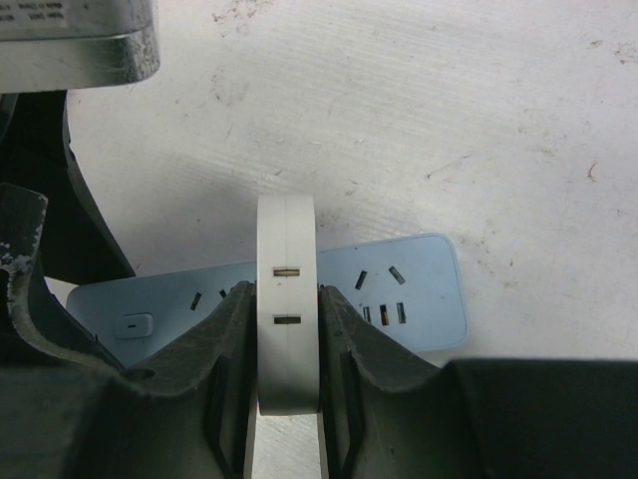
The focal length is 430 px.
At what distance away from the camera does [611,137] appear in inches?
7.34

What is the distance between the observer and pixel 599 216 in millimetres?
182

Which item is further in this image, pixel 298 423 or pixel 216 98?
pixel 216 98

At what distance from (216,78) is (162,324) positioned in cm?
13.2

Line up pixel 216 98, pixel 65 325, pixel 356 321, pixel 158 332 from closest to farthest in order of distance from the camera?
pixel 356 321 < pixel 65 325 < pixel 158 332 < pixel 216 98

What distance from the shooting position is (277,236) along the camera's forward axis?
4.77 inches

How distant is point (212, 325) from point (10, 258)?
0.044 m

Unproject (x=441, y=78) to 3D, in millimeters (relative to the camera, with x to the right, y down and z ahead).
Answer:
(57, -75, 205)

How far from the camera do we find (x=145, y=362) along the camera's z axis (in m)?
0.078

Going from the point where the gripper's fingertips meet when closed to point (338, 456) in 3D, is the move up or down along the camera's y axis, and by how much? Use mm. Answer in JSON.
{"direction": "down", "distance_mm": 27}

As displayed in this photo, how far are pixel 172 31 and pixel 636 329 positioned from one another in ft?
0.869

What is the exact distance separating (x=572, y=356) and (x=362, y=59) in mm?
161

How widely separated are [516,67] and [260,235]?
15.2cm

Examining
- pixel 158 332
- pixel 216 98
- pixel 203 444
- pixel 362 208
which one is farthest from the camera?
pixel 216 98

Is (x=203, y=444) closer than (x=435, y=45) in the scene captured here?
Yes

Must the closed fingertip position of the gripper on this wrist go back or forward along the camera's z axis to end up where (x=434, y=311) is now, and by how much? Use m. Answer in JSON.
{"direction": "forward", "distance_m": 0.031}

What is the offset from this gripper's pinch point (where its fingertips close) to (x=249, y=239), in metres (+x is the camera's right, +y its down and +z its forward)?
(-0.023, -0.018, 0.061)

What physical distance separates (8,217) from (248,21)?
7.29 inches

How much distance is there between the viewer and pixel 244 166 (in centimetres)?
21.7

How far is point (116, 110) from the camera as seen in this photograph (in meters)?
0.238

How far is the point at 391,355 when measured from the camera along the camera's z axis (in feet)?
0.274

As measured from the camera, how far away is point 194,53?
0.234 meters

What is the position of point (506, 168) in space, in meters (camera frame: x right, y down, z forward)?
(0.082, -0.031, 0.193)

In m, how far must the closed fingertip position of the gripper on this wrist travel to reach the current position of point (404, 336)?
0.058

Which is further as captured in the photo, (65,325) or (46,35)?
(65,325)

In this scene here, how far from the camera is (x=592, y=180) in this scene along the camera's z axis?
0.185m

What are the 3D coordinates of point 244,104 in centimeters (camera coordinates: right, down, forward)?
(-3.9, -7.0, 22.3)
